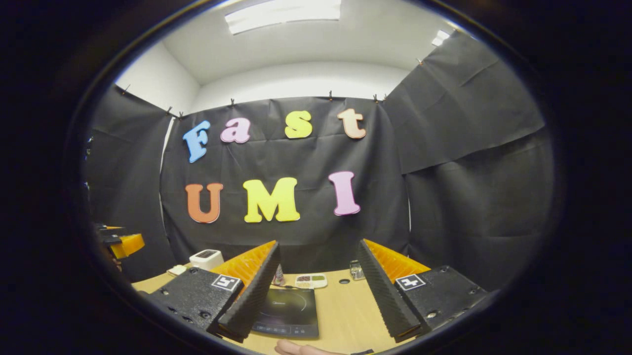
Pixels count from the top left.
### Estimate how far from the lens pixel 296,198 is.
101.3 cm.

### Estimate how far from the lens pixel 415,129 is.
85.7 cm.

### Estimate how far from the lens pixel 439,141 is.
66.2 cm.

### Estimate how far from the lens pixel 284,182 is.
103.0 cm.

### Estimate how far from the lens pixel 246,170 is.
100.9 cm.

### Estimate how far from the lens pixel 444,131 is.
61.1 cm.

